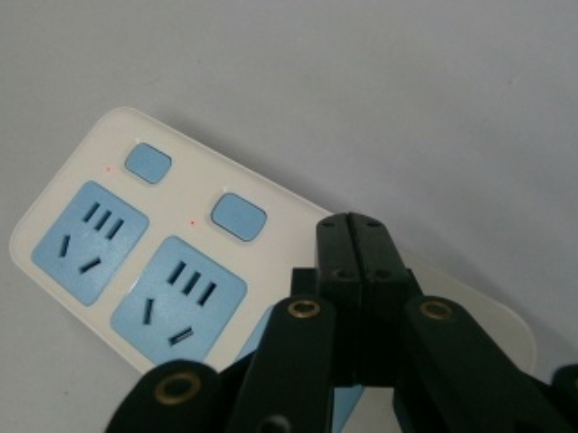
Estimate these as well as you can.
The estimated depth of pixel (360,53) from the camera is 167 millimeters.
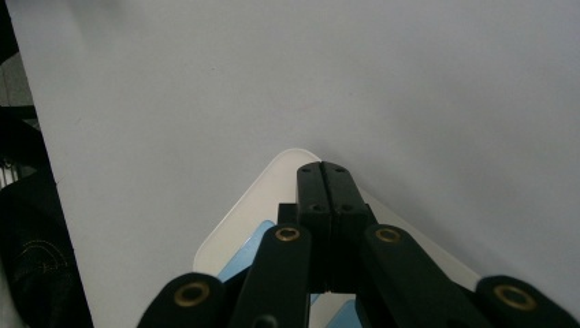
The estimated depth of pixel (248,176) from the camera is 160 millimeters.
